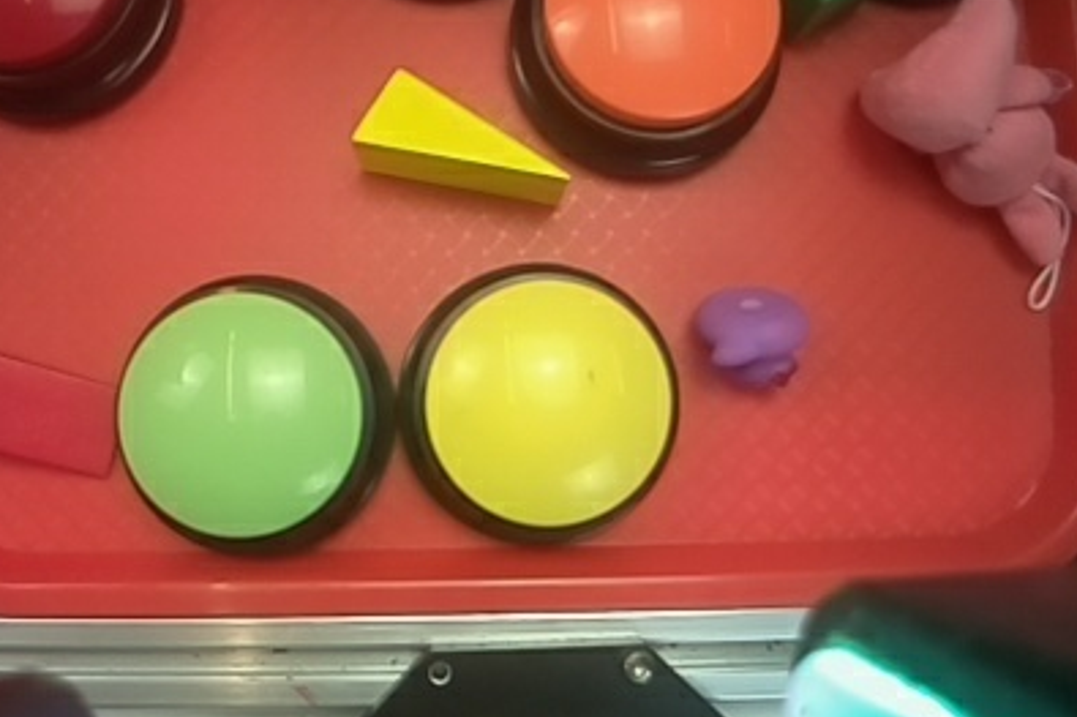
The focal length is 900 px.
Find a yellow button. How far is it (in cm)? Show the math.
Pixel: (541, 407)
Edges: (399, 404), (677, 404)
Apparent span = 677 - 399 = 278 px
True span ≈ 8.2 cm
Depth = focal length × true span / apparent span = 900 × 8.2 / 278 = 26.5 cm
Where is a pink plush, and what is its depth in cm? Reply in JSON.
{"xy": [980, 115], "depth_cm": 25.9}
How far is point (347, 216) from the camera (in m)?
0.292
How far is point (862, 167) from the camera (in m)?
0.297
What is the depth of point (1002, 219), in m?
0.296
